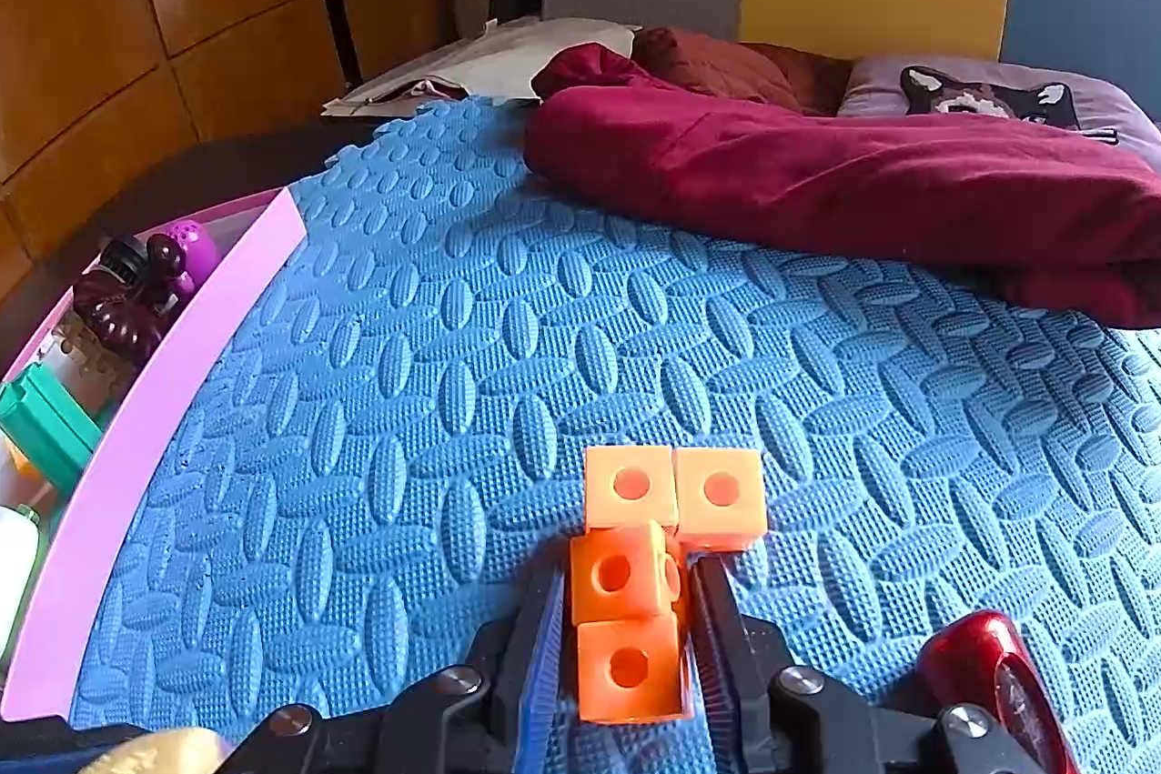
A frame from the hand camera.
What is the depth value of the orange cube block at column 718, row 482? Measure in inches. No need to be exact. 5in.
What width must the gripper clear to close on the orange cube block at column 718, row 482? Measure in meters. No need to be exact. 0.02m.
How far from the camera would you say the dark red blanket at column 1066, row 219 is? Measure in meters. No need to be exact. 0.15m.
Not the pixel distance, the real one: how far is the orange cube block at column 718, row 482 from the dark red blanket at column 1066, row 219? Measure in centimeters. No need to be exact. 17cm.
